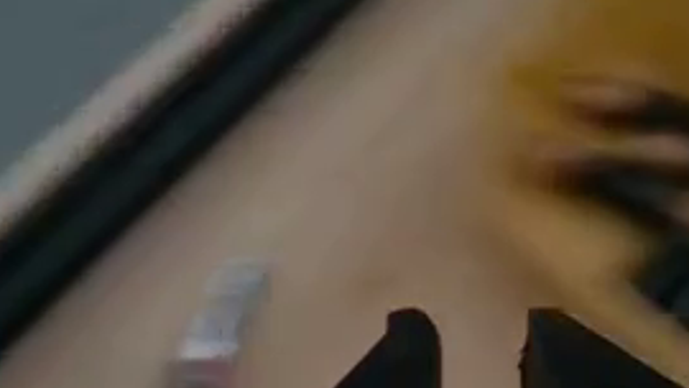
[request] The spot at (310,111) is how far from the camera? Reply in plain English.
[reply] Somewhere near 0.260 m.
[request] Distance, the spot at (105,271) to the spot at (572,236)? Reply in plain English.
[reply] My estimate is 0.133 m.
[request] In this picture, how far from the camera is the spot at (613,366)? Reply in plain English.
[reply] It's roughly 0.084 m from the lens.
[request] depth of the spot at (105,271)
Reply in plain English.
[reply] It's roughly 0.234 m from the lens.
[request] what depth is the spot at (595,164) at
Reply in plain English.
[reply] 0.241 m, roughly.
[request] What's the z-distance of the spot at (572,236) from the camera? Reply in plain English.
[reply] That's 0.237 m.
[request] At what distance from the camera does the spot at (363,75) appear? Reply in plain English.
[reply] Maybe 0.268 m.
